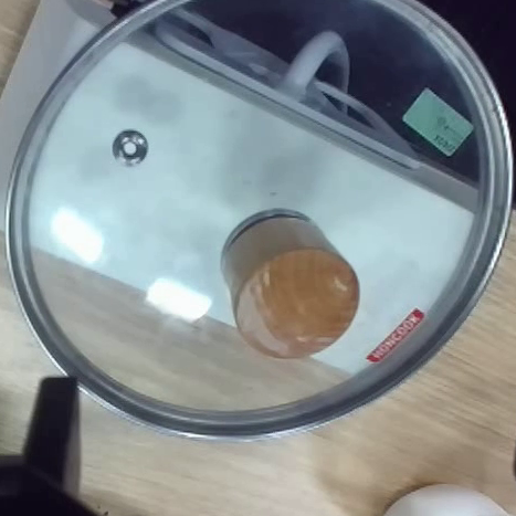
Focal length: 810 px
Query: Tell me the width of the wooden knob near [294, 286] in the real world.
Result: Approximately 36 mm.
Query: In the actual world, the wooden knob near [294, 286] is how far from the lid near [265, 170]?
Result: Approximately 67 mm.
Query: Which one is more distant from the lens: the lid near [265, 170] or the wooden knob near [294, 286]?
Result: The lid.
